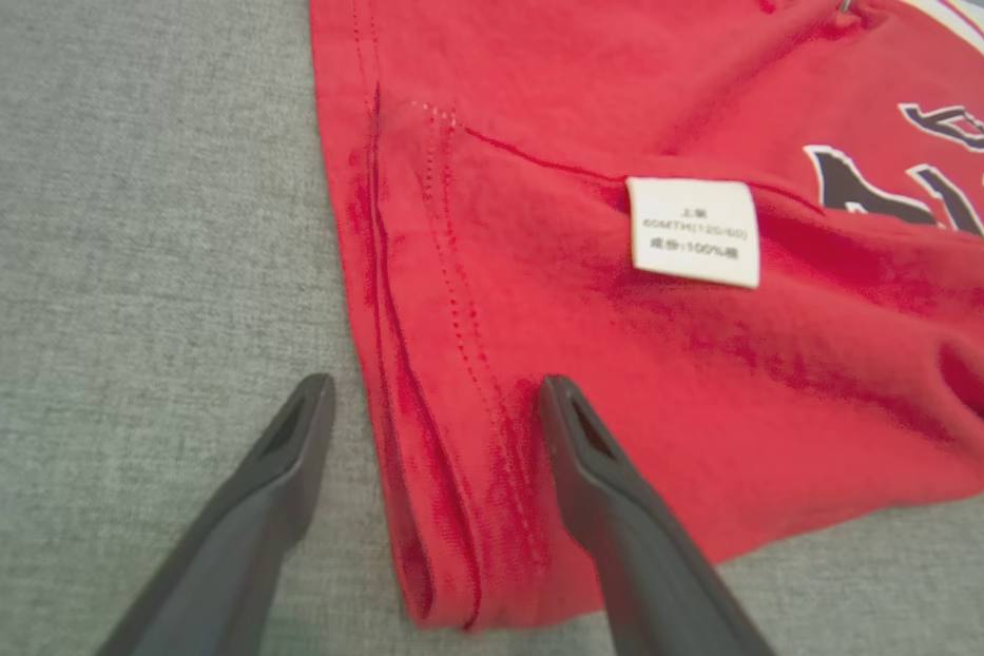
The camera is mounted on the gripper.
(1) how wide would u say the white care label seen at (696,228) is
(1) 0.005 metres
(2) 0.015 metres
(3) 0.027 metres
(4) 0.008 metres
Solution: 3
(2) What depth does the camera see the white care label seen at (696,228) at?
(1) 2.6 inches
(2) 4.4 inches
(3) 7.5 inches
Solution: 2
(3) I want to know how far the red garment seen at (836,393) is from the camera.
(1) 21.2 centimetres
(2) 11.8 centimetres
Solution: 2
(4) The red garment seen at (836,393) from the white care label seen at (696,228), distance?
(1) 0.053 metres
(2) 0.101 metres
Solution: 1
